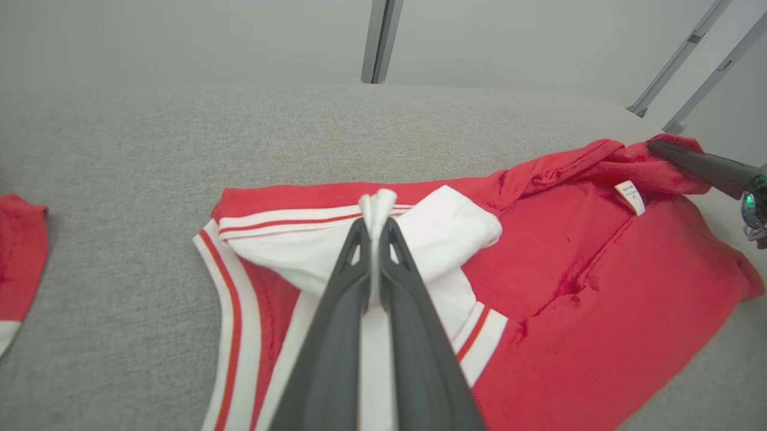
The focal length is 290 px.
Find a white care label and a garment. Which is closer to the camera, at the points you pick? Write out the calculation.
White care label: pixel (627, 190), depth: about 25.7 cm
Garment: pixel (616, 285), depth: about 19.3 cm
Compare the depths: 19.3 < 25.7
Answer: garment
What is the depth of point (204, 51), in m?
0.54
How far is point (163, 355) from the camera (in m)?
0.13
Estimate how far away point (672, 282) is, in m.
0.21
